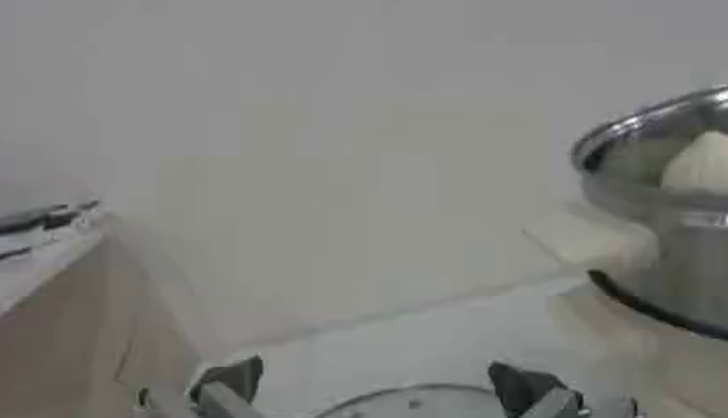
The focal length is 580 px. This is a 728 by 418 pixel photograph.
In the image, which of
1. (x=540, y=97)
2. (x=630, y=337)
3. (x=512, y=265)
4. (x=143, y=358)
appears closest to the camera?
(x=630, y=337)

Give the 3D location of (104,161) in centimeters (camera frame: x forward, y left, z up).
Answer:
(70.5, 31.8, 5.8)

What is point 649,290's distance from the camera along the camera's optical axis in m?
0.304

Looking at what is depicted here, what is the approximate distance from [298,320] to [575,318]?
0.456 meters

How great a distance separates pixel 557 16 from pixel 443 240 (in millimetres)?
280

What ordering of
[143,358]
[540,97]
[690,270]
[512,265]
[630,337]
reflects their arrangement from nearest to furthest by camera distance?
[690,270] → [630,337] → [540,97] → [512,265] → [143,358]

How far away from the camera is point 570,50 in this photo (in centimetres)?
64.3

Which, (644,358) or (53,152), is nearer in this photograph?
(644,358)

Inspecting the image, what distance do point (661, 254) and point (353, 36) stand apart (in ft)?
1.477

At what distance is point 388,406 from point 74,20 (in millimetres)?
549

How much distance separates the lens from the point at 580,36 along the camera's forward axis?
0.638m

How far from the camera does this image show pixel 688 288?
28.0 centimetres

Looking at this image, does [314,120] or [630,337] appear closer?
[630,337]

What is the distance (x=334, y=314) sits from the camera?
0.748 metres

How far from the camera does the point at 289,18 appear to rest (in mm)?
649

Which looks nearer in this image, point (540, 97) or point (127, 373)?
point (540, 97)

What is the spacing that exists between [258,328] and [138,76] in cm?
34.7

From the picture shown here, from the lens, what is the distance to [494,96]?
661 millimetres

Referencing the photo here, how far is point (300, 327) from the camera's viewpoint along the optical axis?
75.5 cm

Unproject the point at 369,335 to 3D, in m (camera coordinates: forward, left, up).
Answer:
(0.701, -0.006, -0.154)

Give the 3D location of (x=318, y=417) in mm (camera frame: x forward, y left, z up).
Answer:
(570, 46, -207)

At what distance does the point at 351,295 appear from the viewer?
74.0cm

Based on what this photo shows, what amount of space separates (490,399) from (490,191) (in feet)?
0.857
